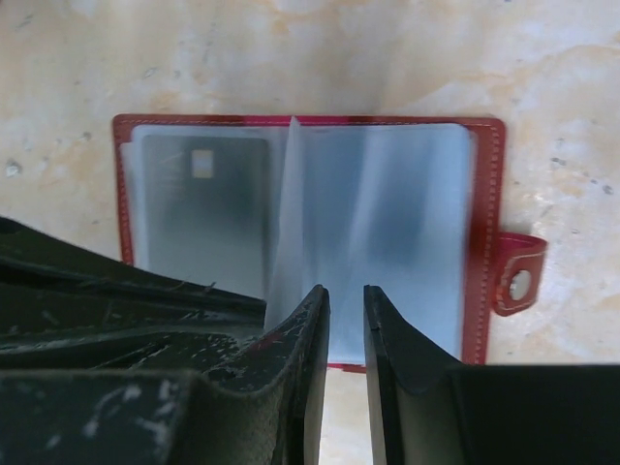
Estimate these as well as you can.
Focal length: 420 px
> To come at the dark grey VIP card at [205, 174] from its side facing the gripper, should you approach it from its right or left, in the camera's view?
Right.
> Ignoring the half of the frame that the dark grey VIP card at [205, 174] is in, which half remains to look at, right or left?
Right.
